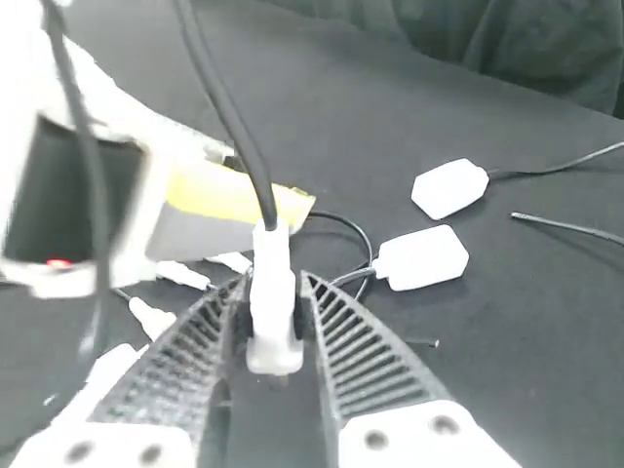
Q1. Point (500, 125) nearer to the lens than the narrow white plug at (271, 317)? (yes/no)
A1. No.

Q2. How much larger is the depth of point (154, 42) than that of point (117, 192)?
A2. About 369 mm.

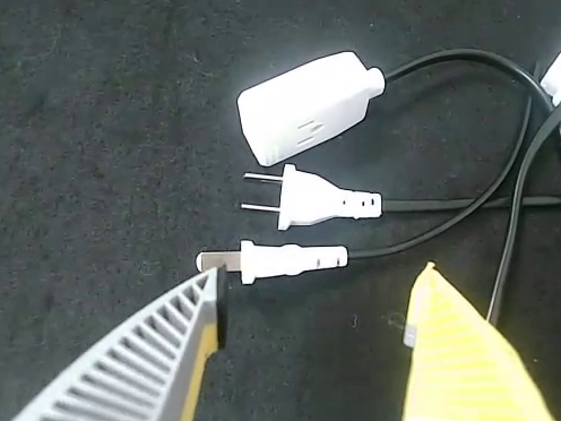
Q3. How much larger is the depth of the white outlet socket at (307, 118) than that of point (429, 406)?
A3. About 101 mm.

